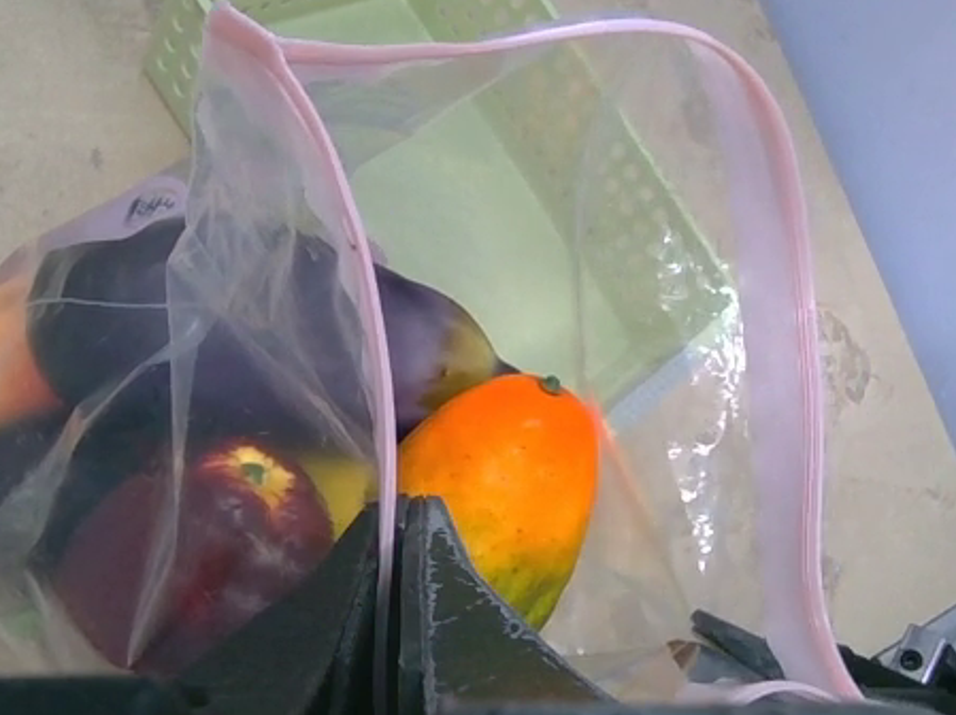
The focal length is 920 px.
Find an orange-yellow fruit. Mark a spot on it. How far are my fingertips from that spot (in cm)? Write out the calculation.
Where the fingertips would meet: at (405, 509), depth ≈ 14.8 cm
Orange-yellow fruit: at (499, 456), depth ≈ 24.0 cm
Ahead = object depth - fingertip depth = 24.0 - 14.8 = 9.2 cm
Right of the fingertips ≈ 2.0 cm
Down from the fingertips ≈ 0.1 cm
Straight-line distance = √(ahead² + right² + down²) = √(9.2² + 2.0² + 0.1²) = 9.4 cm
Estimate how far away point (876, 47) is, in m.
0.813
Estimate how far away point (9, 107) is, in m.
0.411
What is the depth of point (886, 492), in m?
0.675
